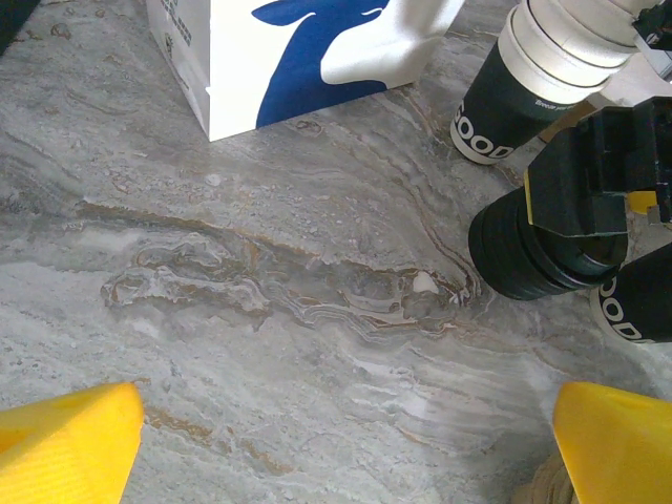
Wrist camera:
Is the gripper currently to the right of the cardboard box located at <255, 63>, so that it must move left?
yes

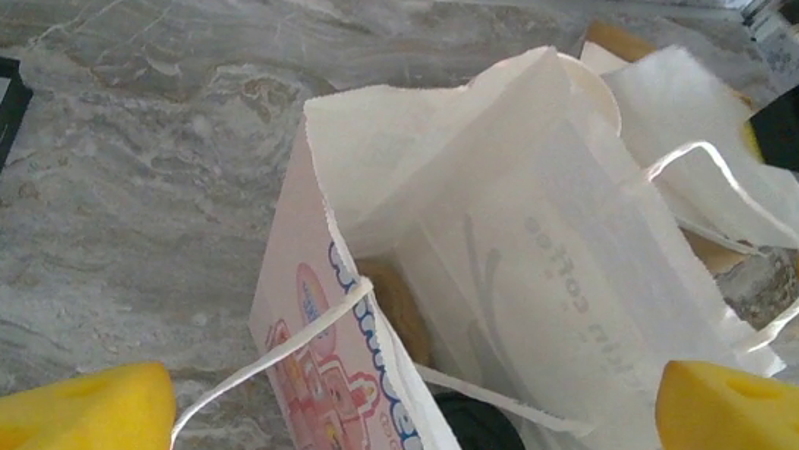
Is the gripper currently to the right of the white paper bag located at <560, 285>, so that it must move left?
no

